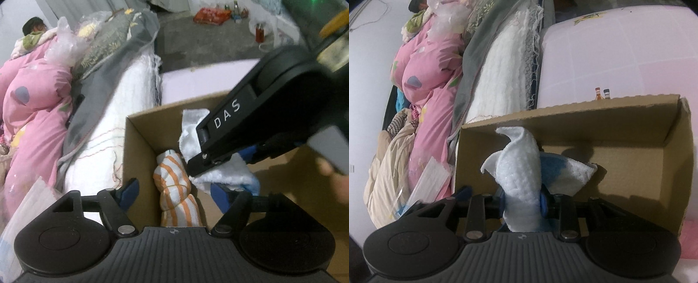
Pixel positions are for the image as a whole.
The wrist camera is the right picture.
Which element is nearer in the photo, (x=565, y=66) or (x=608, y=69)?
(x=608, y=69)

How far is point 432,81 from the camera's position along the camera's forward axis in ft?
1.266

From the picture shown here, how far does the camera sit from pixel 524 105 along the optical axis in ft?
0.839

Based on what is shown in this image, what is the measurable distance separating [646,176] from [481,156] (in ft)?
0.637

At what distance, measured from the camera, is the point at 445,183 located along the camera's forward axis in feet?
1.088

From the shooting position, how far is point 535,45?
265 millimetres

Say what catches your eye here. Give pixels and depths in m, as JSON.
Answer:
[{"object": "white knitted throw", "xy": [501, 87], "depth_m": 0.240}, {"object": "white-and-blue fluffy cloth", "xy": [519, 170], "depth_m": 0.111}]

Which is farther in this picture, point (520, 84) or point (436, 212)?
point (520, 84)

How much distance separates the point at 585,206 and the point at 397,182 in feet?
1.301

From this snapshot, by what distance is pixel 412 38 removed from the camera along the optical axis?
1.549 feet

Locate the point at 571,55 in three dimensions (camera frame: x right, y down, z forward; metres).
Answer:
(0.079, -0.152, 0.220)

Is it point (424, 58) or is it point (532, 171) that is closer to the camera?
point (532, 171)

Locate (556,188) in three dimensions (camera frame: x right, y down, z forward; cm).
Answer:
(3.1, 3.4, 14.1)

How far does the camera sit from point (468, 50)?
271 millimetres

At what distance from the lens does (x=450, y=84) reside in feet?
1.253

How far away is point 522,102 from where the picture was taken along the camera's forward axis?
25.3 centimetres

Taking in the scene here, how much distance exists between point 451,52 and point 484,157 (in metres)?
0.382

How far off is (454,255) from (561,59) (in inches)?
11.09
